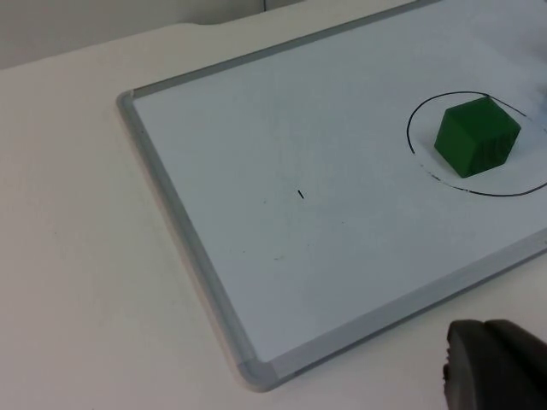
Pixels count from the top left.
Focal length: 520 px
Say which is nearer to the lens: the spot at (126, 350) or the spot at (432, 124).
The spot at (126, 350)
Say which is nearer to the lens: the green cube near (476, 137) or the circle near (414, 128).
The green cube
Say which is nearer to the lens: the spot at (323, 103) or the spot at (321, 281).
The spot at (321, 281)
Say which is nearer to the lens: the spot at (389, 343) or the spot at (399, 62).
The spot at (389, 343)
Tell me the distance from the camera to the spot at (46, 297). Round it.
44 cm
